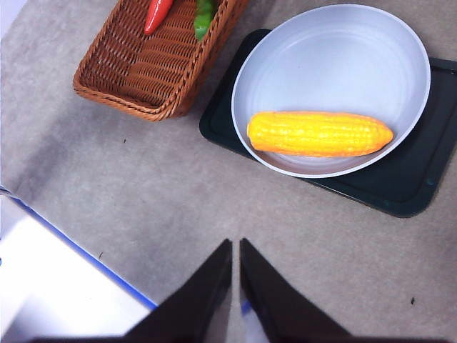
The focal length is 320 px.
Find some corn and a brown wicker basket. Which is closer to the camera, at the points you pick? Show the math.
Corn: pixel (302, 133), depth ≈ 30.6 cm
Brown wicker basket: pixel (150, 76), depth ≈ 46.7 cm
Comparison: 30.6 < 46.7
Closer to the camera: corn
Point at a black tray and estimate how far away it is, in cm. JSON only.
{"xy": [398, 185], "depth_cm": 29.7}
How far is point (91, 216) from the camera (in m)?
0.436
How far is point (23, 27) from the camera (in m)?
0.679
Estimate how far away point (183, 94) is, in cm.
37.0
